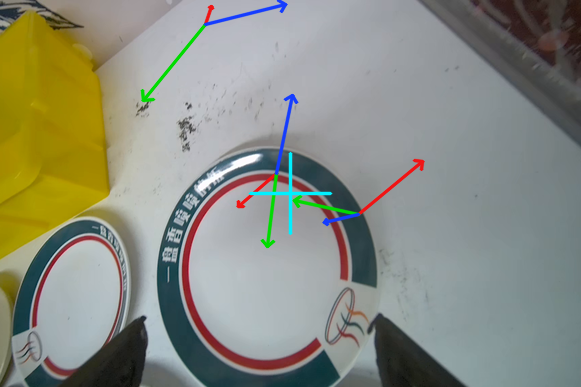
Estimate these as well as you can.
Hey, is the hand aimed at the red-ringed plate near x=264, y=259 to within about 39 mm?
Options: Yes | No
No
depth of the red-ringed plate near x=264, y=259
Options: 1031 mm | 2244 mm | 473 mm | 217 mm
217 mm
